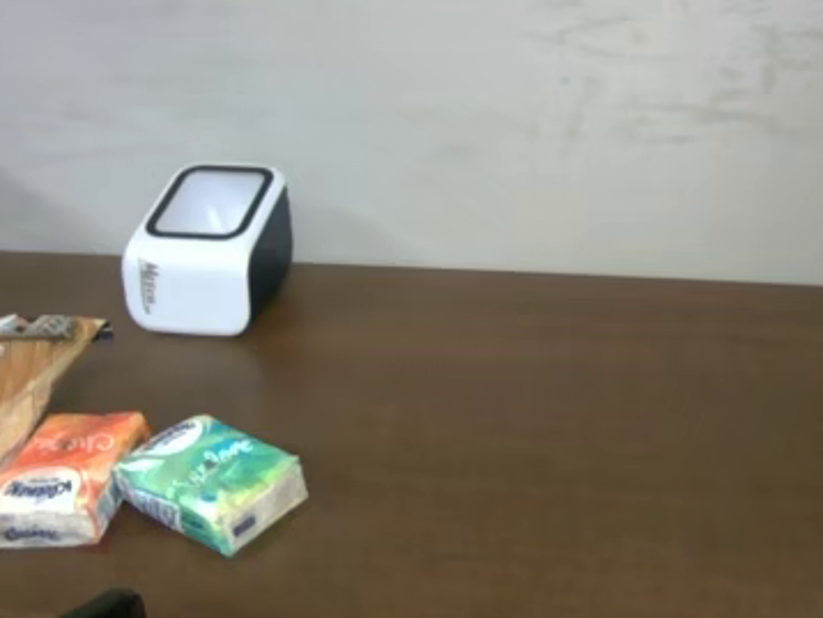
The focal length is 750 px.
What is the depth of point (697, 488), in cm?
38.9
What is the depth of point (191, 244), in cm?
50.7
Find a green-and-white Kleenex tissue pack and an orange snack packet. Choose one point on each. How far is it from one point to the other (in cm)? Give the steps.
Green-and-white Kleenex tissue pack: at (217, 483), depth ≈ 34.3 cm
Orange snack packet: at (47, 506), depth ≈ 33.1 cm
Offset across the image ≈ 7.3 cm
Depth offset = 34.3 - 33.1 = 1.2 cm
Straight-line distance = sqrt(offset across the image^2 + depth offset^2) = sqrt(7.3^2 + 1.2^2) = 7.4 cm
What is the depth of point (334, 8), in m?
0.552
